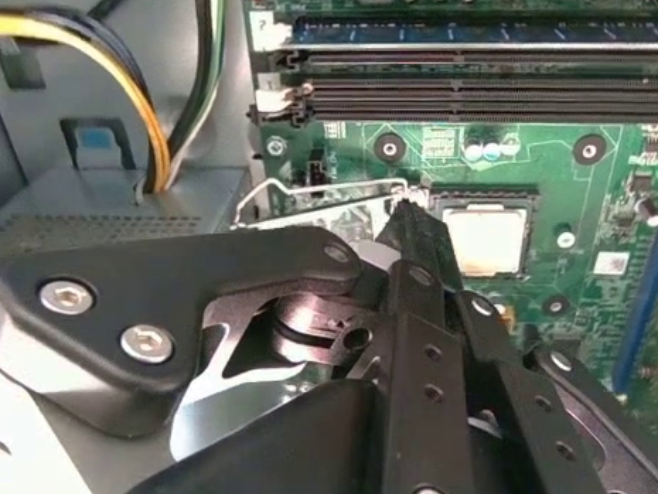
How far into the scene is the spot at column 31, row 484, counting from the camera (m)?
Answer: roughly 0.08 metres
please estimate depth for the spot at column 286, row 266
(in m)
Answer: roughly 0.11 metres
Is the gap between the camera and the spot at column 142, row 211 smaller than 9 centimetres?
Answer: no
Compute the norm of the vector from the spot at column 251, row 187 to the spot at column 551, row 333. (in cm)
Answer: roughly 15 centimetres
